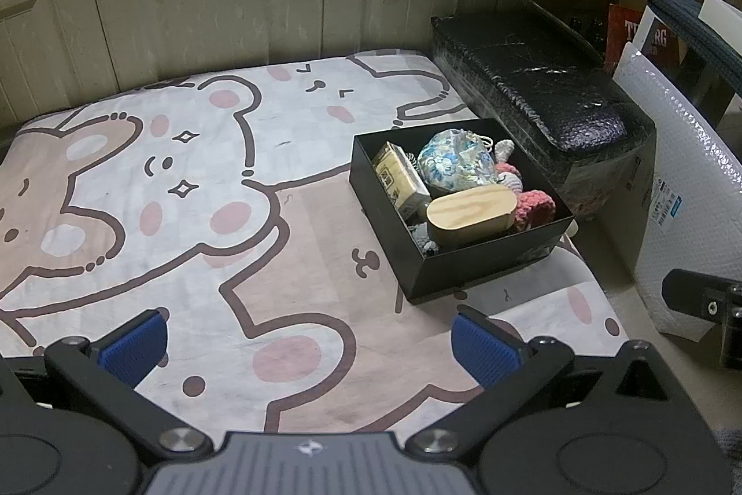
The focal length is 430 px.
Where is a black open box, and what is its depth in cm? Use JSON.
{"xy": [475, 260], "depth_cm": 39.9}
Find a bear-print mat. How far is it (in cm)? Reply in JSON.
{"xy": [195, 208], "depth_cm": 49.4}
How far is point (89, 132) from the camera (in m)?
0.59
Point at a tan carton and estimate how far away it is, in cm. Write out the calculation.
Position in the image: (401, 178)
Endpoints: (386, 191), (417, 172)
Apparent span = sqrt((417 - 386)**2 + (191 - 172)**2) = 36 px
Real span ~ 3.9 cm
Distance from the camera = focal length * real span / apparent span = 430 * 3.9 / 36 = 46.6 cm
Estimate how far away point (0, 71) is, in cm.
55.0
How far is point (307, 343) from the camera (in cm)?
38.7
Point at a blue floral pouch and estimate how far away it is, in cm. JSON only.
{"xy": [455, 159], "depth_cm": 45.0}
